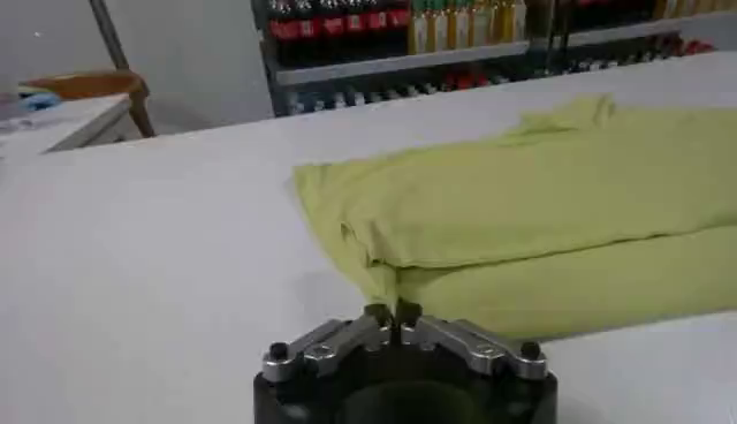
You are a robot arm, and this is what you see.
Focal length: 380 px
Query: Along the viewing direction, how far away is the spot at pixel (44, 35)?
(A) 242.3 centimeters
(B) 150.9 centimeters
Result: B
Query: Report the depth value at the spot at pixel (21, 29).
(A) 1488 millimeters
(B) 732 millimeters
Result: A
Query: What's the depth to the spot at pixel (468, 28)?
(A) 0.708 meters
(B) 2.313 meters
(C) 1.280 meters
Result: C
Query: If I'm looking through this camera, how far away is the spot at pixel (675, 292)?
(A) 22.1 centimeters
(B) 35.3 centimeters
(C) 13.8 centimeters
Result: A
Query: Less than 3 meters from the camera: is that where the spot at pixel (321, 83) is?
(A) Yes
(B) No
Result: A
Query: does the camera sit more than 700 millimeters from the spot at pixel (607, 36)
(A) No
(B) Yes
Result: B
